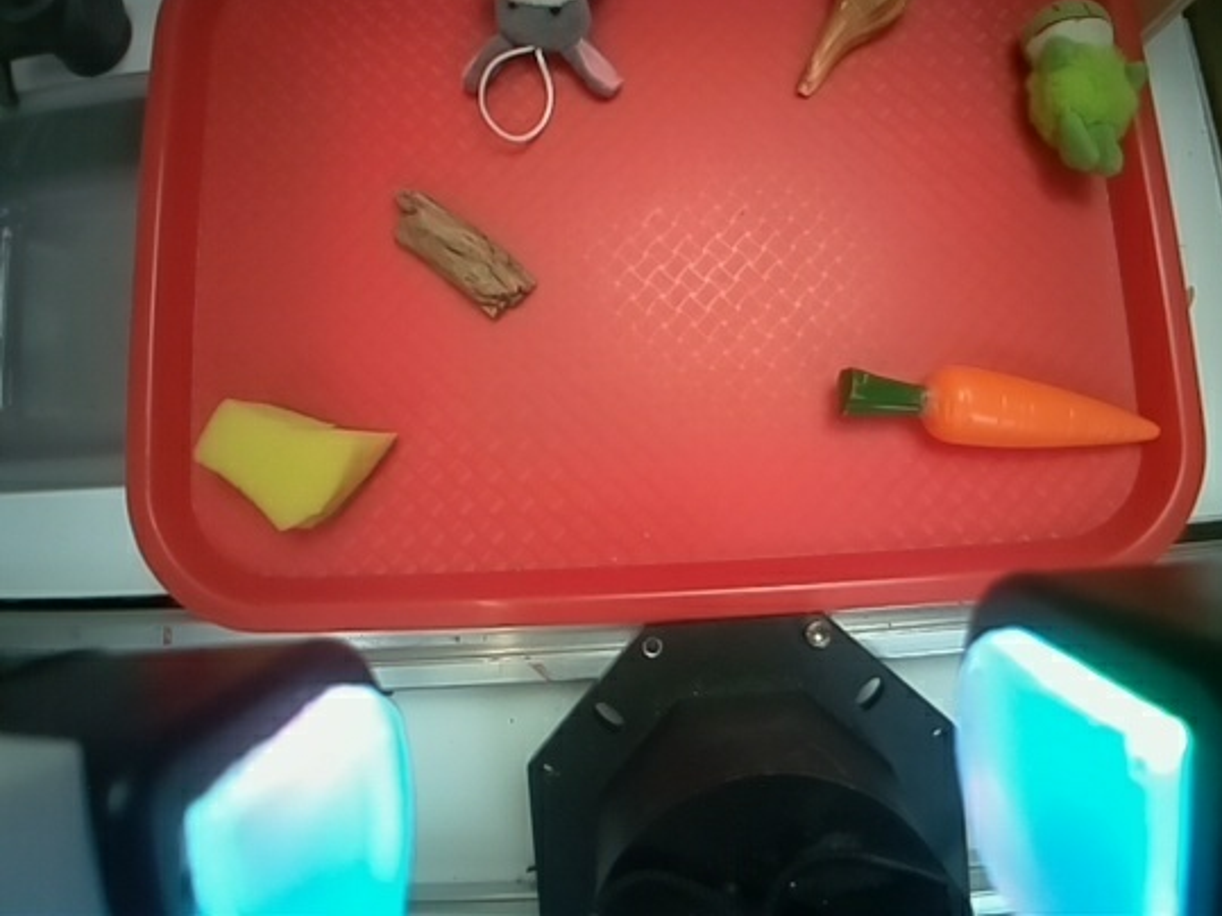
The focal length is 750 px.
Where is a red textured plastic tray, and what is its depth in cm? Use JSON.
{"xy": [626, 450], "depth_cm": 30.0}
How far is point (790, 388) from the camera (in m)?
0.301
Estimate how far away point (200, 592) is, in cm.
27.5
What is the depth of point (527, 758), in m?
0.291
